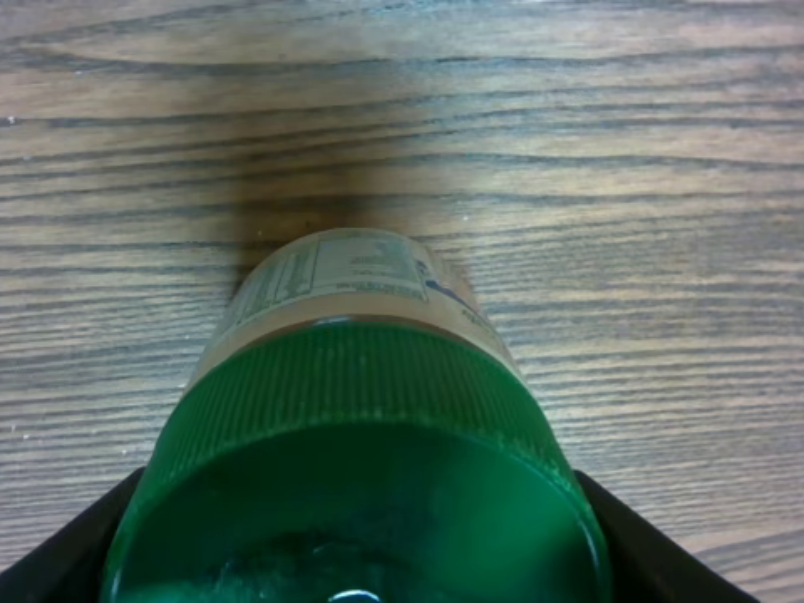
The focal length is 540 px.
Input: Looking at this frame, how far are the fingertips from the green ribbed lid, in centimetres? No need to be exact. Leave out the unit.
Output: 4
